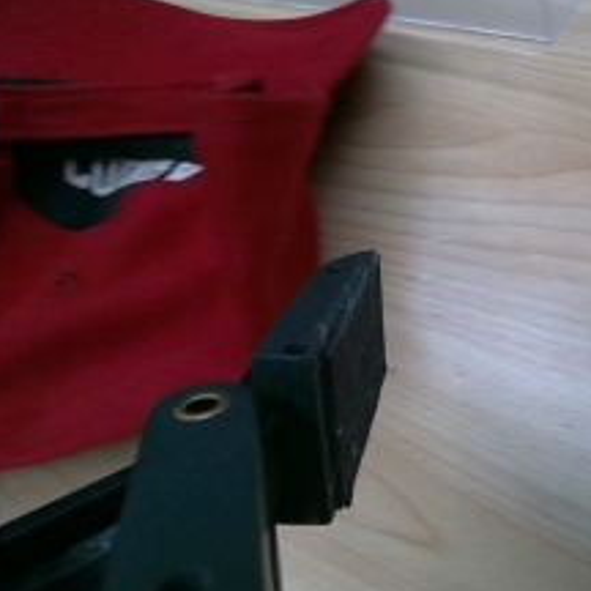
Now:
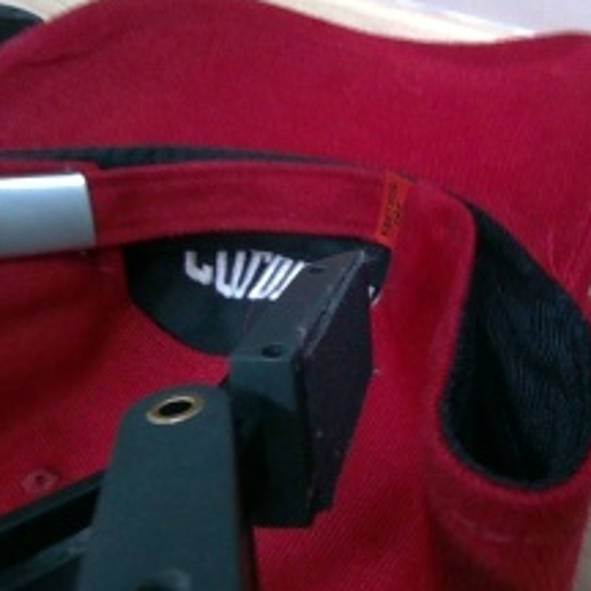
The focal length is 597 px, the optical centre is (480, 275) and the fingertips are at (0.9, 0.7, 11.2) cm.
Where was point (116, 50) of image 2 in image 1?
[3, 15]
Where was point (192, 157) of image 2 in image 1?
[71, 83]
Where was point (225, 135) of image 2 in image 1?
[98, 75]
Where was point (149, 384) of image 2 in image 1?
[40, 262]
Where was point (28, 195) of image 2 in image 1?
out of view
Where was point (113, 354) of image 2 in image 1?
[7, 237]
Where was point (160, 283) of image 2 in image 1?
[45, 184]
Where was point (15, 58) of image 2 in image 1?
out of view
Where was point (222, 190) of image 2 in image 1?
[94, 104]
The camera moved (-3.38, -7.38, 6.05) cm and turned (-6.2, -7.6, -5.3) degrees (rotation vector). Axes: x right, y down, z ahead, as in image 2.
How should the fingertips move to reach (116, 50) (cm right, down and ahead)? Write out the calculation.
Same point in image 1: (3, 15)
Lens distortion: small
Without the rotation = (3, 15) rotated by (6.2, 7.6, 5.3) degrees = (126, -77)
Parallax in y = -77 - 50 = -127 px
Pixels from centre = -77 - 275 = -352 px
Depth = (focal length × move down - pixels from centre × move ahead) / parallax = (597 × (-7.38) - (-352) × 6.05) / (-127) = (-4405.86 - (-2129.6)) / (-127) = -2276.26 / (-127) = 17.9 cm
Right of the camera ≈ -11.0 cm
Down from the camera ≈ -6.9 cm
From the fingertips = (right, down, depth) - fingertips = (-11.0, -6.9, 17.9) - (0.9, 0.7, 11.2) = (-11.9, -7.6, 6.7) cm
Between the fingers? no
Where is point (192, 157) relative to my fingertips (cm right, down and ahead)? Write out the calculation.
Same point in image 1: (71, 83)
Lens distortion: small
Without the rotation = (71, 83) rotated by (6.2, 7.6, 5.3) degrees = (185, -6)
Parallax in y = -6 - 157 = -163 px
Pixels from centre = -6 - 275 = -281 px
Depth = (focal length × move down - pixels from centre × move ahead) / parallax = (597 × (-7.38) - (-281) × 6.05) / (-163) = (-4405.86 - (-1700.05)) / (-163) = -2705.81 / (-163) = 16.6 cm
Right of the camera = (x - centre x) × depth / focal length = (192 - 480) × 16.6 / 597 = -8.0 cm
Down from the camera = (y - centre y) × depth / focal length = (157 - 275) × 16.6 / 597 = -3.3 cm
From the fingertips = (right, down, depth) - fingertips = (-8.0, -3.3, 16.6) - (0.9, 0.7, 11.2) = (-8.9, -4.0, 5.4) cm
Between the fingers? no
